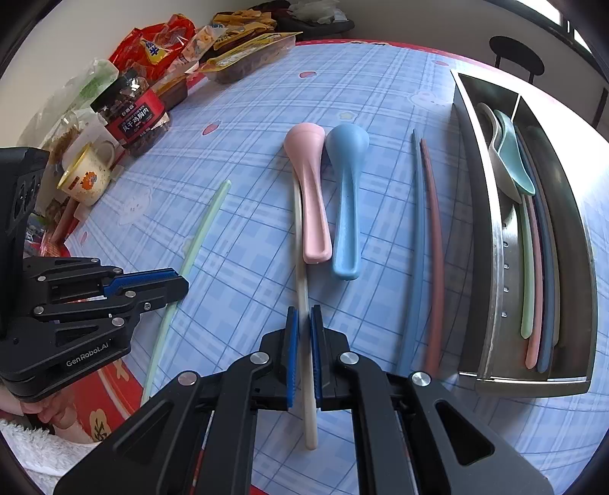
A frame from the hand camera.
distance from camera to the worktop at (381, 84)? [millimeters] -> 220 millimeters
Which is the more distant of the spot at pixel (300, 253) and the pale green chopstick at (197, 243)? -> The pale green chopstick at (197, 243)
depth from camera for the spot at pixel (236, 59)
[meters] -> 0.278 meters
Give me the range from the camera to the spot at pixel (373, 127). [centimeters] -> 18.6 centimeters
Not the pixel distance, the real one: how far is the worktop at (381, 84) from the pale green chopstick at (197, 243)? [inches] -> 10.8 inches
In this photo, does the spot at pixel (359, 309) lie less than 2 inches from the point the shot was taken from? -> No
